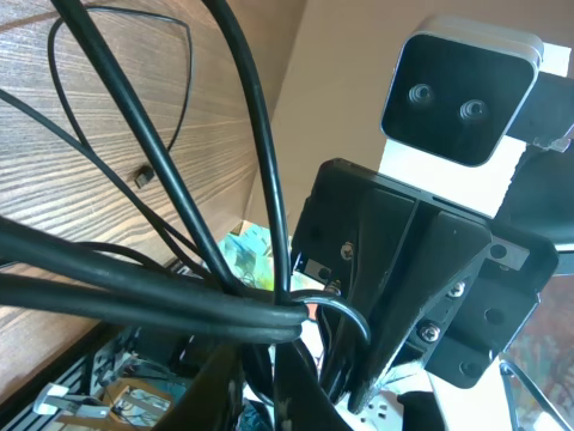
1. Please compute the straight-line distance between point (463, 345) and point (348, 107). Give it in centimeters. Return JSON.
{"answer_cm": 75.6}
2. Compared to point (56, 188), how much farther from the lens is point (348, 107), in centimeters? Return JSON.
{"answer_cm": 57.0}
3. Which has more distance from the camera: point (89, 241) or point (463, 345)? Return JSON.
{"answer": "point (89, 241)"}
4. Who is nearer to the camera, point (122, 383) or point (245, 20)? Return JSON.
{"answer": "point (122, 383)"}
